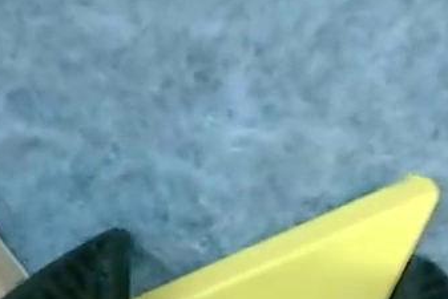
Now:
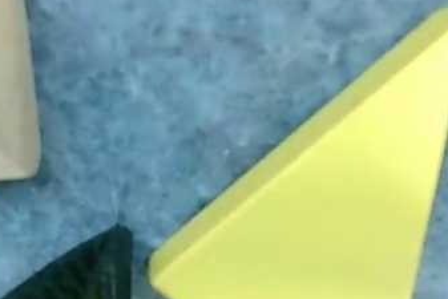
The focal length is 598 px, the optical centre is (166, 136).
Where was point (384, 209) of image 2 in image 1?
out of view
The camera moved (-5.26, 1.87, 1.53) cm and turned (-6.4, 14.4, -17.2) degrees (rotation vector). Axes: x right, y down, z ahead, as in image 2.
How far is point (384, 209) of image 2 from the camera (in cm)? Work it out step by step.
In image 1: out of view, so can't triangulate
Depth ≈ 10.0 cm
